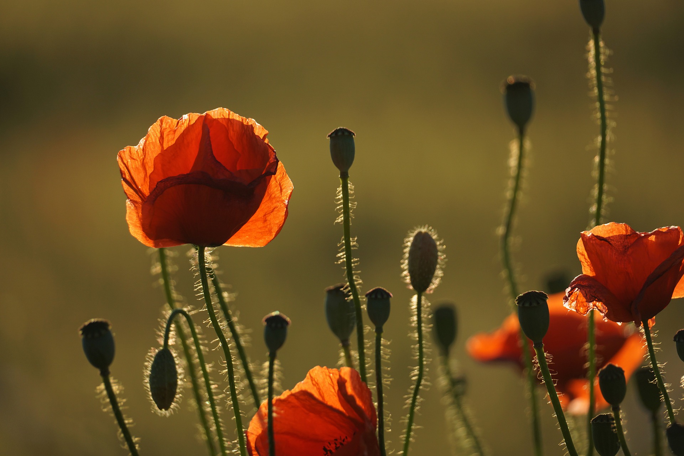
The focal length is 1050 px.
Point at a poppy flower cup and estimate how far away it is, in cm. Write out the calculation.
Location: (205, 183)
Edge pixels: (122, 179), (292, 186)
Apparent size = √((292 - 122)² + (186 - 179)²) = 170 px
True size ≈ 5.6 cm
Distance = focal length · true size / apparent size = 1050 · 5.6 / 170 = 34.6 cm
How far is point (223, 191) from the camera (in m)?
0.33
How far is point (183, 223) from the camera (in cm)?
34.1
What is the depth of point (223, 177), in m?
0.33
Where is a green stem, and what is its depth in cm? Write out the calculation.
Location: (350, 271)
Edge pixels: (342, 171), (364, 382)
Apparent size = √((364 - 342)² + (382 - 171)²) = 212 px
True size ≈ 7.1 cm
Distance = focal length · true size / apparent size = 1050 · 7.1 / 212 = 35.2 cm
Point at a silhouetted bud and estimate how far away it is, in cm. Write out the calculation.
Location: (519, 99)
Edge pixels: (517, 76), (521, 128)
Apparent size = √((521 - 517)² + (128 - 76)²) = 52 px
True size ≈ 2.2 cm
Distance = focal length · true size / apparent size = 1050 · 2.2 / 52 = 44.4 cm
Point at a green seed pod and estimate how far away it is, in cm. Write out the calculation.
Location: (163, 379)
Edge pixels: (162, 410), (163, 348)
Apparent size = √((163 - 162)² + (410 - 348)²) = 62 px
True size ≈ 2.0 cm
Distance = focal length · true size / apparent size = 1050 · 2.0 / 62 = 33.9 cm
